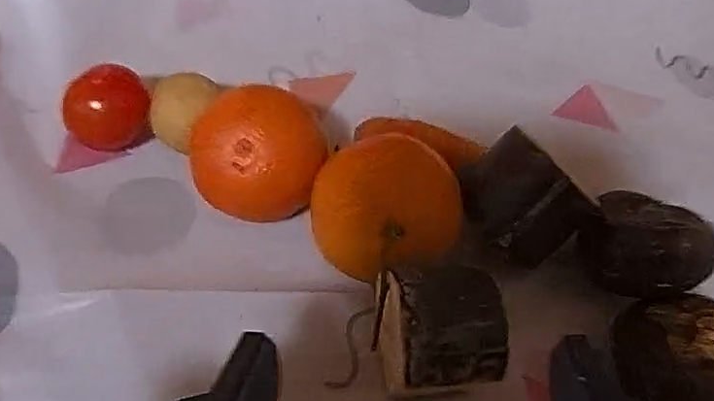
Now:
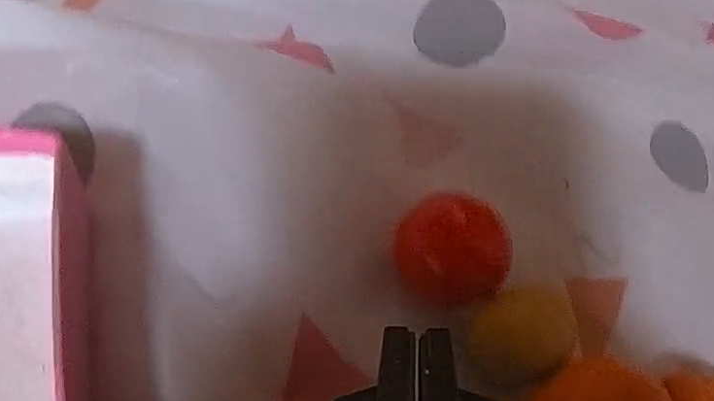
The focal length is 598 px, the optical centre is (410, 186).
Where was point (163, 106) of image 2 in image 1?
[17, 12]
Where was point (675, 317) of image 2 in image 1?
[408, 99]
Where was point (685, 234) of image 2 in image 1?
[431, 46]
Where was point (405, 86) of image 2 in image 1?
out of view
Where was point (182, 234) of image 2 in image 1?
[17, 75]
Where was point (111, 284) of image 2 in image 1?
out of view
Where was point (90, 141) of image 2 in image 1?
out of view
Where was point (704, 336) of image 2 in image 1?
[442, 113]
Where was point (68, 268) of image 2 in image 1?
out of view
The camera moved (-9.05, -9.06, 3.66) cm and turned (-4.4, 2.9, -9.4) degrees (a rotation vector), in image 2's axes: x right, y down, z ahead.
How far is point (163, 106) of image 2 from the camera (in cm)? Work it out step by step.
In image 1: (17, 12)
Lens distortion: too large to triangulate
Estimated depth ≈ 14.6 cm
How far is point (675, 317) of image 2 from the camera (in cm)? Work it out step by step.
In image 1: (408, 99)
Lens distortion: too large to triangulate
Estimated depth ≈ 17.6 cm
